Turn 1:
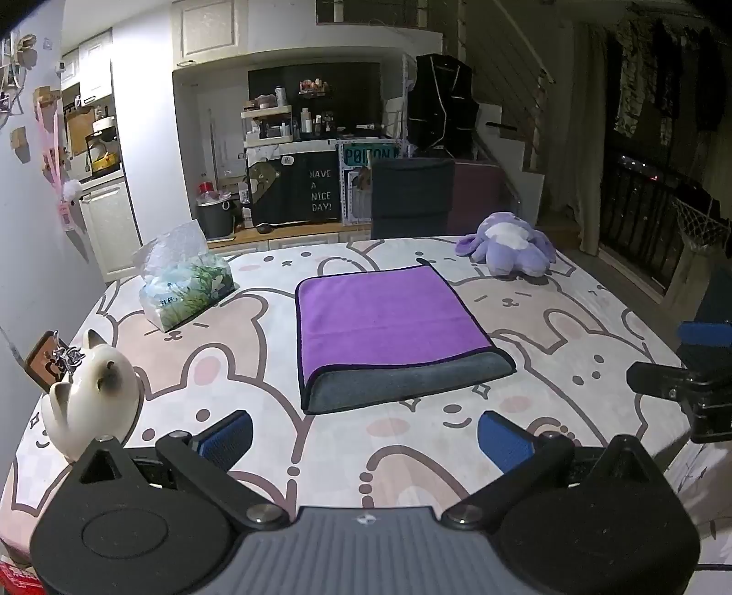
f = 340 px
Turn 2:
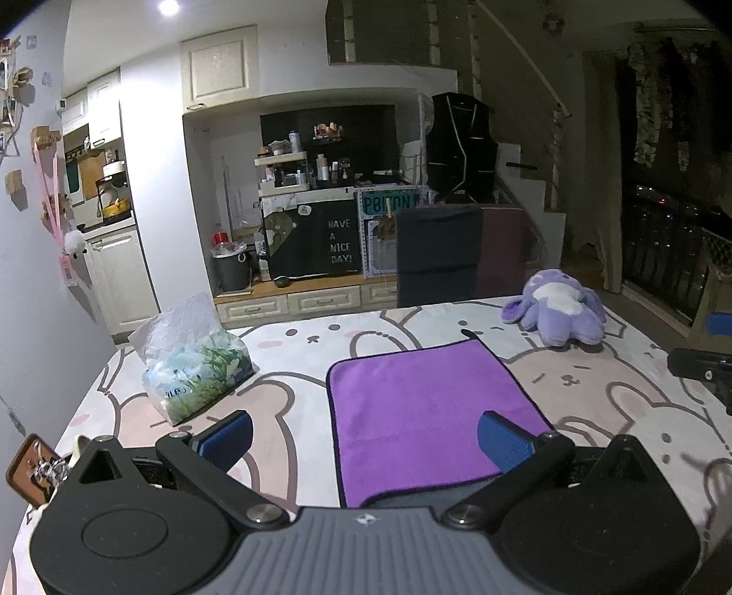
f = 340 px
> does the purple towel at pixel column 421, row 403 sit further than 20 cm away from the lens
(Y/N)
Y
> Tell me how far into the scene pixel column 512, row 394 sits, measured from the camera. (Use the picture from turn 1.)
43.5 cm, roughly.
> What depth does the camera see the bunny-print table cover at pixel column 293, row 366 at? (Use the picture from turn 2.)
I'd estimate 58.9 cm.
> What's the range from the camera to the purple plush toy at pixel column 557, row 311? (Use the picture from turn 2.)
Somewhere near 57.9 cm.
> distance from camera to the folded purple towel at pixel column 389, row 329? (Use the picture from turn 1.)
Roughly 54.6 cm.
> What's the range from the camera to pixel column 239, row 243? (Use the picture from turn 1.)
Somewhere near 221.1 cm.
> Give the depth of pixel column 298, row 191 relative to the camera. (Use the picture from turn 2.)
200.9 cm from the camera.
